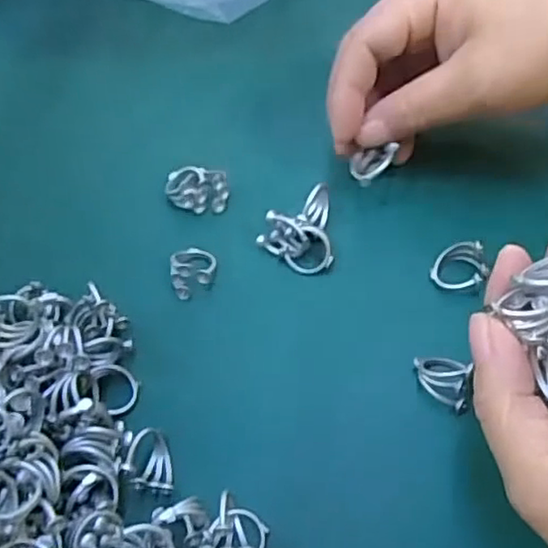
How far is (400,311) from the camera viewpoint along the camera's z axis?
0.28 metres

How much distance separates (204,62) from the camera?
37.9 centimetres

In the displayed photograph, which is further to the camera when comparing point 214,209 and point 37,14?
point 37,14

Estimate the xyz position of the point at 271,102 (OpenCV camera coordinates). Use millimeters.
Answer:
(-2, -91, 353)

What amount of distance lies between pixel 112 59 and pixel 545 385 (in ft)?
1.01

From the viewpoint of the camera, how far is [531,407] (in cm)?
18.4

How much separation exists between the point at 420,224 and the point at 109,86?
19.8 cm

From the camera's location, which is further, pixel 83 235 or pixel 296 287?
pixel 83 235

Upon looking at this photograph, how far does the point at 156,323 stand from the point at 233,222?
0.06 metres

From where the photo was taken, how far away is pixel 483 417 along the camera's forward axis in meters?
0.19

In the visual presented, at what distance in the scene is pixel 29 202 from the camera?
33.6 cm

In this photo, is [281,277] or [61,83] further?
[61,83]

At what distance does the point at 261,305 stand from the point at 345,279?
3.9cm

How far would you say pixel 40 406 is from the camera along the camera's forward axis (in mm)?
238

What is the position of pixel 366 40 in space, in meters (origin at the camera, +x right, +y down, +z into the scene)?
(0.038, -0.097, 0.277)

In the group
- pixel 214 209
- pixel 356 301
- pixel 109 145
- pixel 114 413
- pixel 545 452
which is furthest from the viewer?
pixel 109 145

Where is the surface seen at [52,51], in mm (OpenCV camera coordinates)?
(-134, -134, 400)

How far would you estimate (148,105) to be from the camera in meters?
0.37

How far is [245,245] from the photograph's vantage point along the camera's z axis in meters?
0.30

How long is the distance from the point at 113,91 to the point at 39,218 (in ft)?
0.31

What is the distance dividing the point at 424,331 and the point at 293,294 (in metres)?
0.06

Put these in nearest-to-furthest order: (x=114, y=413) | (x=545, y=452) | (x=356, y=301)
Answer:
1. (x=545, y=452)
2. (x=114, y=413)
3. (x=356, y=301)

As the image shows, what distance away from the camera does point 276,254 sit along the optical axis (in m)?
0.29
